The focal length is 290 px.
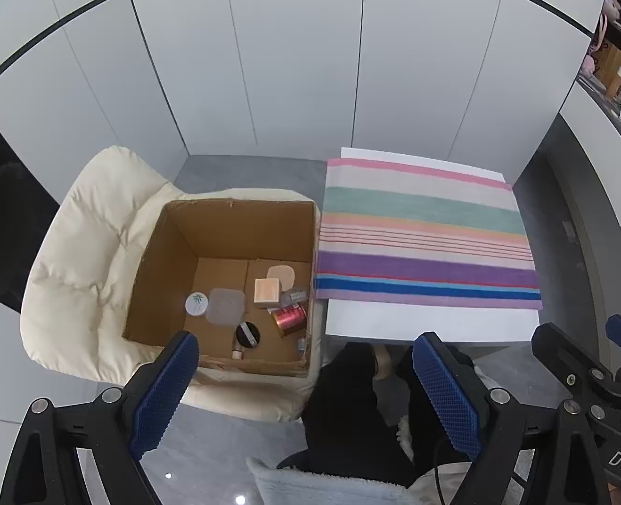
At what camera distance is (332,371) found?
57.5cm

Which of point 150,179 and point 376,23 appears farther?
point 376,23

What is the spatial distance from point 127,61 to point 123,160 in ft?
2.26

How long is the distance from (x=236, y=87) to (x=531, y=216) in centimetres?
161.2

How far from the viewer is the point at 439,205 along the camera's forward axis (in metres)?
0.70

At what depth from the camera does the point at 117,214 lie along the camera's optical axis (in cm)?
53.4

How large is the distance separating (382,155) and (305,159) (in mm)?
689

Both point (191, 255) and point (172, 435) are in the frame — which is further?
point (172, 435)

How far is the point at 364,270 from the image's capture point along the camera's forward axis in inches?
24.42

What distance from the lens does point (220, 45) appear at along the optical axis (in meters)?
0.88

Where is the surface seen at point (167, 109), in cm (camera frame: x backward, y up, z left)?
(-116.7, 70.1, 69.4)

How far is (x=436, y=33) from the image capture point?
71.8cm

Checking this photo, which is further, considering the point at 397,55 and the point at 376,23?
the point at 397,55

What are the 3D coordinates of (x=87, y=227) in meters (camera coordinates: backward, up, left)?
(-0.467, 0.055, 0.460)

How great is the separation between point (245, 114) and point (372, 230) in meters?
0.90

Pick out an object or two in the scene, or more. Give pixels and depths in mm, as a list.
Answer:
- white round jar (197,304): 600 mm
- black round compact (248,335): 557 mm
- white table (429,321): 561 mm
- cream padded chair (81,267): 444 mm
- beige cube box (267,291): 570 mm
- red metallic roll (289,318): 554 mm

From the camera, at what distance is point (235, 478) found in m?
0.74

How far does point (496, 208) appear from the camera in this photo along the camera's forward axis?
2.305 ft
